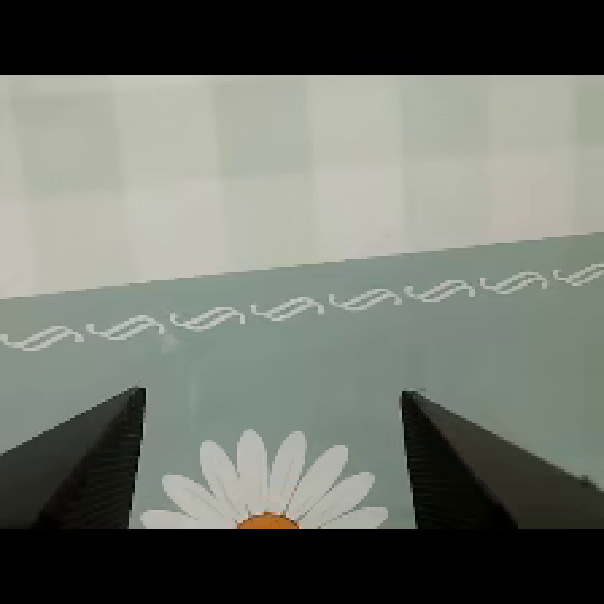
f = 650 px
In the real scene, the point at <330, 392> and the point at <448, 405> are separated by 2.3 inches, point to point.
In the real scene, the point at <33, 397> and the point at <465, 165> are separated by 8.5 inches, point to point.
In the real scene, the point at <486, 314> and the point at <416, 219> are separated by 2.2 inches, point to point.
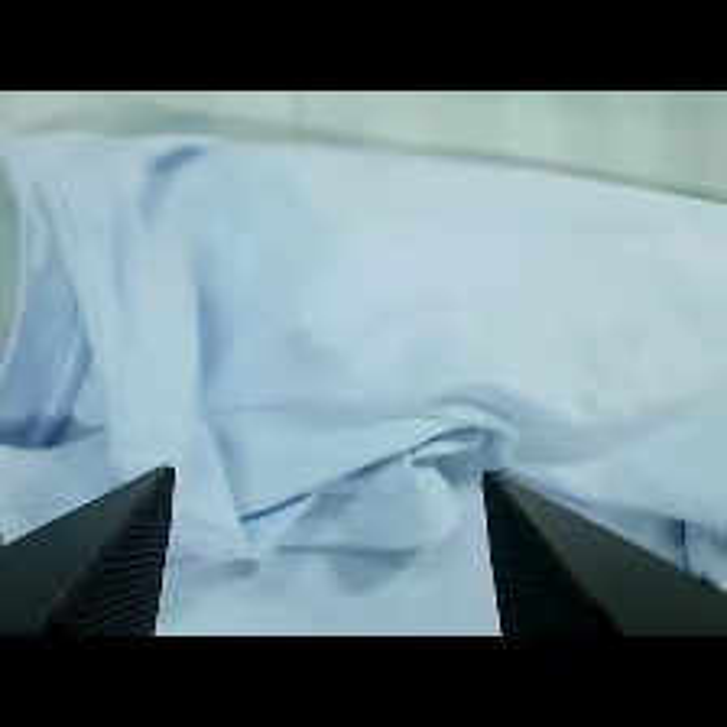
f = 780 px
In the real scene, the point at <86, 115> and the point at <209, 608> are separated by 8.5 inches, point to point.
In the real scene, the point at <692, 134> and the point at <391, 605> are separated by 13.3 inches, point to point.
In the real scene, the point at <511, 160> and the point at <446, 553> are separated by 8.3 inches, point to point.
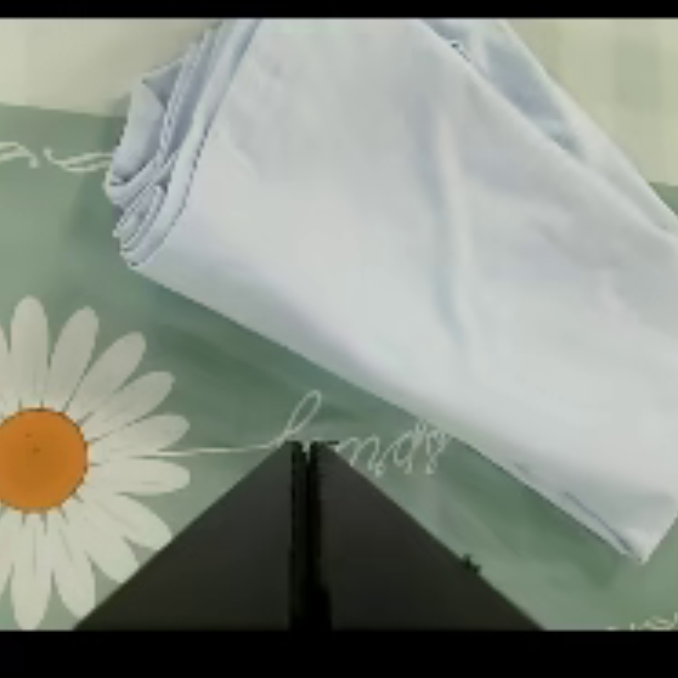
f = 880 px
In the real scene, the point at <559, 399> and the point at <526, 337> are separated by 1.4 inches, point to point.
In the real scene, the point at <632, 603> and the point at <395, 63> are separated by 12.5 inches, point to point.
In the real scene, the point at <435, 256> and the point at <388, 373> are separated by 2.5 inches, point to point.
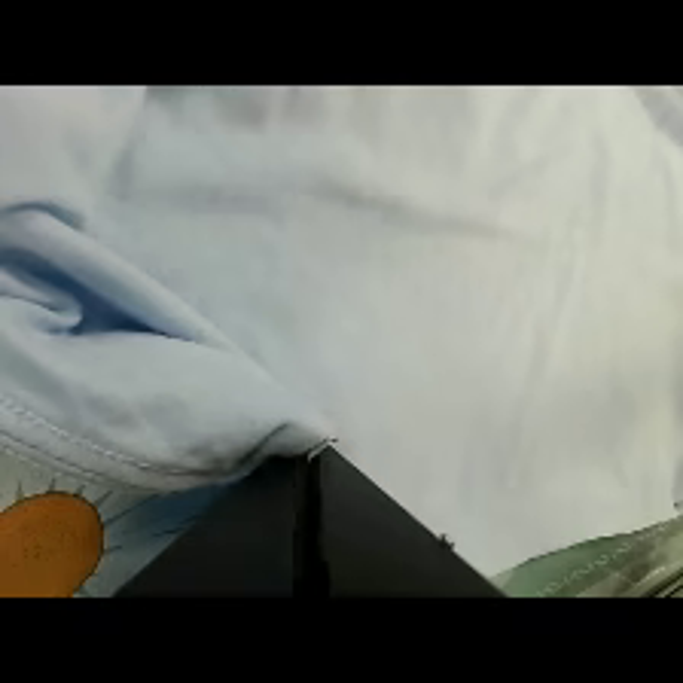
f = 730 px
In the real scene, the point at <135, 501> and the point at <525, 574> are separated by 11.4 inches, point to point.
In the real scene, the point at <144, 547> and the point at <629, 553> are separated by 17.2 inches, point to point.
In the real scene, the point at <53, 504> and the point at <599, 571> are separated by 16.9 inches, point to point.
